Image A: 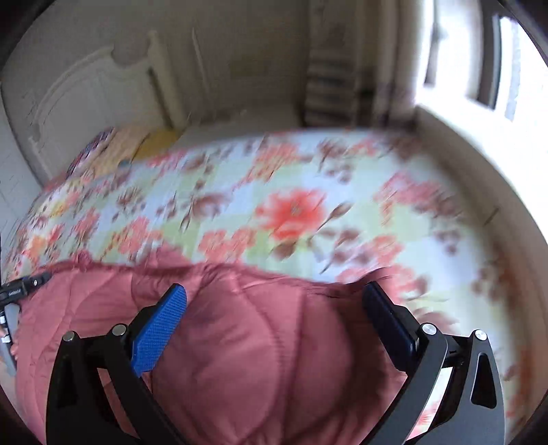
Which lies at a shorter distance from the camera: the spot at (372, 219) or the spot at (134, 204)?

spot at (372, 219)

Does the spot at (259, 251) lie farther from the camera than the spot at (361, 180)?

No

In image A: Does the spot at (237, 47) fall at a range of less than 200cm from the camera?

Yes

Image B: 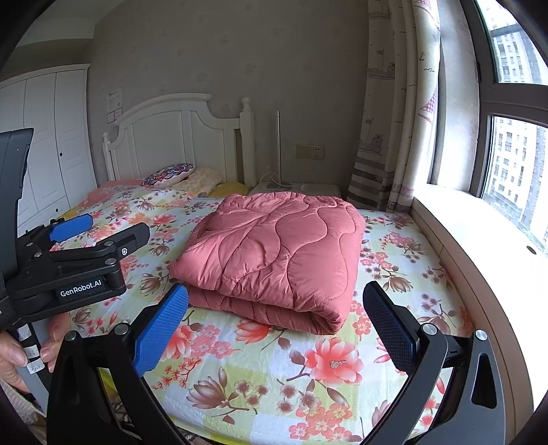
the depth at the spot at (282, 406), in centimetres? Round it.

16

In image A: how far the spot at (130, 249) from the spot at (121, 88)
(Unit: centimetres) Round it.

103

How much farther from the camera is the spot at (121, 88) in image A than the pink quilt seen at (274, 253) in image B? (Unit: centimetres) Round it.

41

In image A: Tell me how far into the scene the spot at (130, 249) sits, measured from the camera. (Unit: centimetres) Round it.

21

